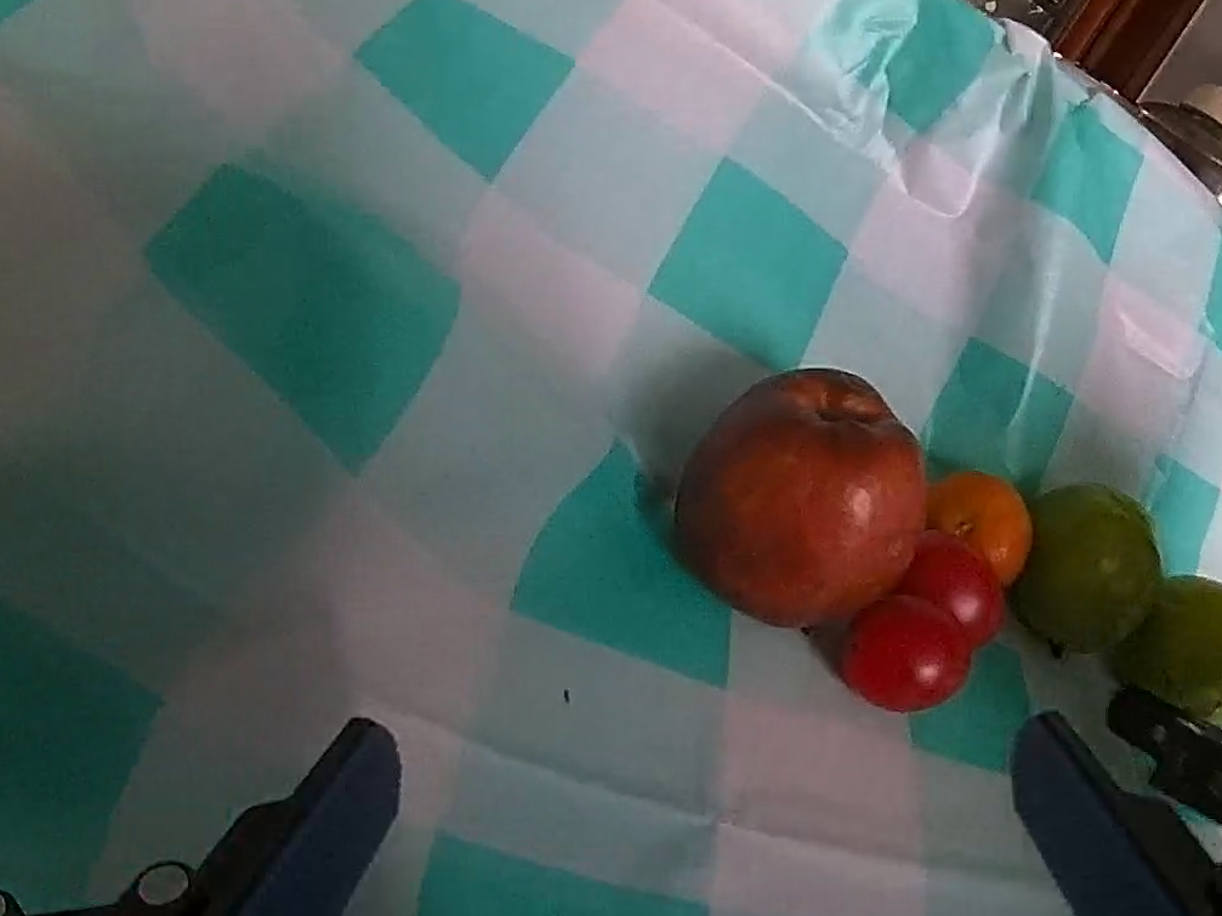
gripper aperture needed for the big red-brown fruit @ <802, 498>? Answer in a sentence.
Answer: The physical width of the big red-brown fruit @ <802, 498> comes out to 2.4 inches.
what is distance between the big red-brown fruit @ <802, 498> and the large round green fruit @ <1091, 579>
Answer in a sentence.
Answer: The distance separating the big red-brown fruit @ <802, 498> and the large round green fruit @ <1091, 579> is roughly 4.9 inches.
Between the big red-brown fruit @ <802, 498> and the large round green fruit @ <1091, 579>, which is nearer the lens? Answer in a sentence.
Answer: Weighing the large round green fruit @ <1091, 579> against the big red-brown fruit @ <802, 498> for camera distance, the nearer is the big red-brown fruit.
